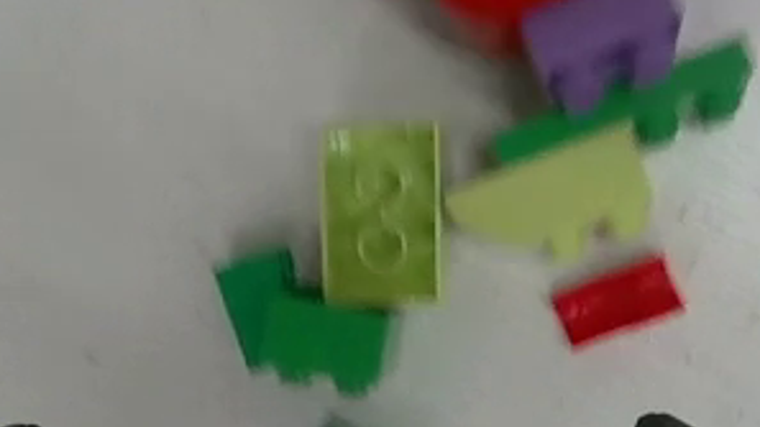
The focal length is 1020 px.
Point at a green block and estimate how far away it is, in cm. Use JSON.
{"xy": [382, 170], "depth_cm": 26.6}
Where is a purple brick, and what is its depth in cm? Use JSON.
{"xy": [610, 34], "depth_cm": 21.3}
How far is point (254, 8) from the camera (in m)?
0.28
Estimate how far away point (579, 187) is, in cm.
24.4
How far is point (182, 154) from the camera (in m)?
0.29
